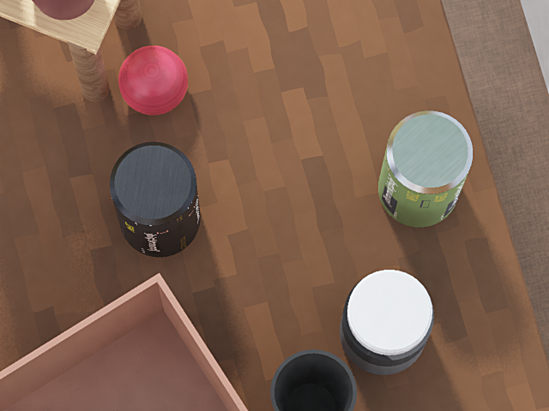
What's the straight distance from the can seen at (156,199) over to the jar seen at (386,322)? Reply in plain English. Measured point to point, the can seen at (156,199) and the jar seen at (386,322) are 0.6 feet apart.
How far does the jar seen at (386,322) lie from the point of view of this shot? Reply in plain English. The jar seen at (386,322) is at a depth of 5.1 feet.
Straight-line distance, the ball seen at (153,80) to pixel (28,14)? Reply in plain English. A string stretched from the ball seen at (153,80) to pixel (28,14) would measure 0.4 feet.
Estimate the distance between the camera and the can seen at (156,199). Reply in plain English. Measured from the camera, the can seen at (156,199) is 5.1 feet away.
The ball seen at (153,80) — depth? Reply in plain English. The image puts the ball seen at (153,80) at a depth of 5.4 feet.
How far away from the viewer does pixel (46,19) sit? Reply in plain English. As far as I can tell, pixel (46,19) is 5.2 feet from the camera.
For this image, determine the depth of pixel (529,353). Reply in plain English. In this image, the depth of pixel (529,353) is roughly 5.5 feet.
